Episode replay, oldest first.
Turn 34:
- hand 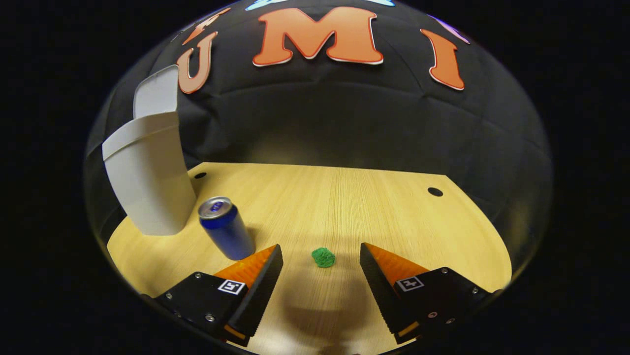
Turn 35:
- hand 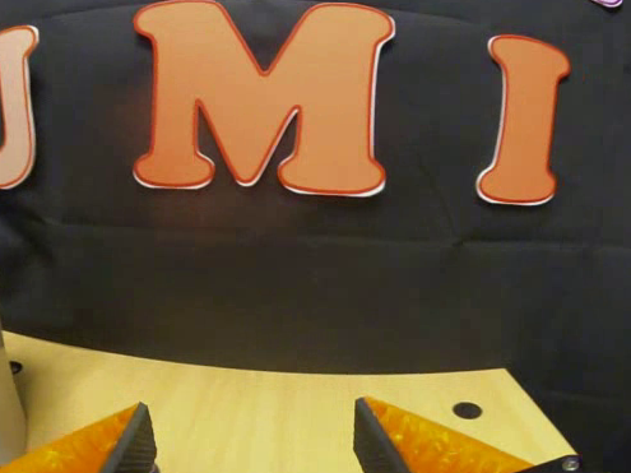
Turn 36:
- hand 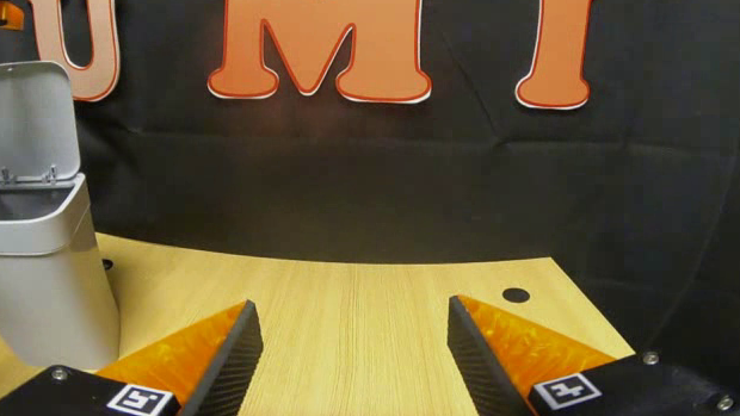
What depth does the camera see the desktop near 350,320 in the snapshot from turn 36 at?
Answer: 617 mm.
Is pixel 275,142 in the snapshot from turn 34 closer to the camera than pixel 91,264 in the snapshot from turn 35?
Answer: Yes.
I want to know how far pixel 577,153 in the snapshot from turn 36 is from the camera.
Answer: 651 mm.
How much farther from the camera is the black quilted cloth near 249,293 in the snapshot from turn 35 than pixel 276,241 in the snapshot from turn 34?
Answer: 380 mm.
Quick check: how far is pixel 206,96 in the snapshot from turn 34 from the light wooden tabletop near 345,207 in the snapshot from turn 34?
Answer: 613 mm.
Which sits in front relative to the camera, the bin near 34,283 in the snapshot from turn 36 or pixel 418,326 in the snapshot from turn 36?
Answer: The bin near 34,283 in the snapshot from turn 36.
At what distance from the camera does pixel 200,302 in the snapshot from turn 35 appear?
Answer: 643 mm.
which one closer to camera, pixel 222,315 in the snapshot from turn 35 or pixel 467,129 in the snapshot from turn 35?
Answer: Pixel 467,129 in the snapshot from turn 35.
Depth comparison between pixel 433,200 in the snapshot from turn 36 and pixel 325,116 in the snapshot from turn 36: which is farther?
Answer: Pixel 433,200 in the snapshot from turn 36.
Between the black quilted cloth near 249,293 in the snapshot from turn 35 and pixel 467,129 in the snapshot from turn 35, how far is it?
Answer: 443 mm.
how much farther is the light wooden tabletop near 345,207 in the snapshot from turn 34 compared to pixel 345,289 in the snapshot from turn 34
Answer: 170 mm.
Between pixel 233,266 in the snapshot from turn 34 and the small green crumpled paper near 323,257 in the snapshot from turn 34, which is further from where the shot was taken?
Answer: The small green crumpled paper near 323,257 in the snapshot from turn 34.
